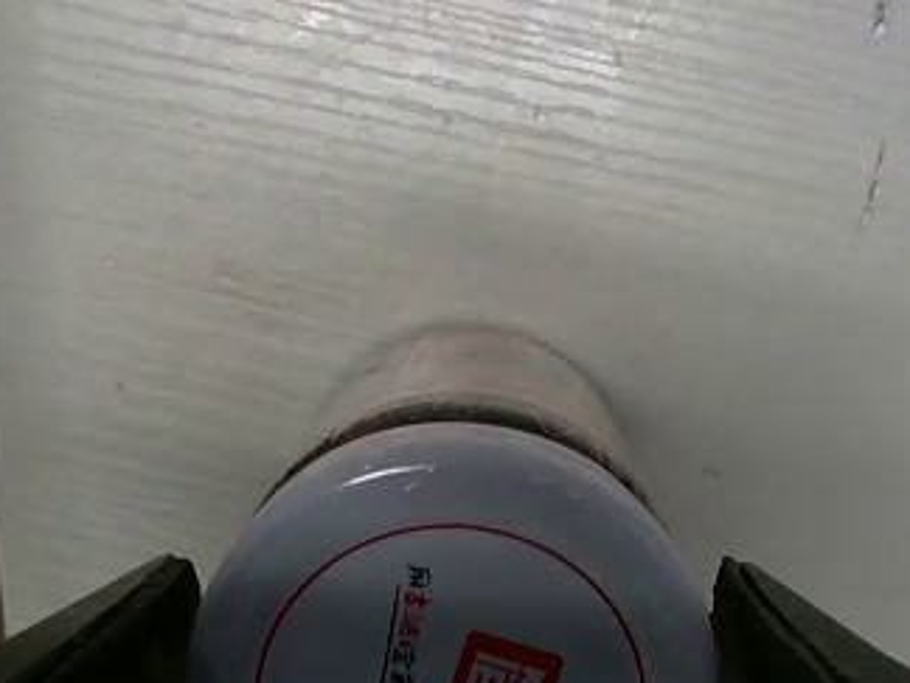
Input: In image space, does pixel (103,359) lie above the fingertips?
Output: yes
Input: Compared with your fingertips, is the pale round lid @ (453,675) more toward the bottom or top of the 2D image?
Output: bottom
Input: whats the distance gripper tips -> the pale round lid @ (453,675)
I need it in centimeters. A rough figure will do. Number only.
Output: 3
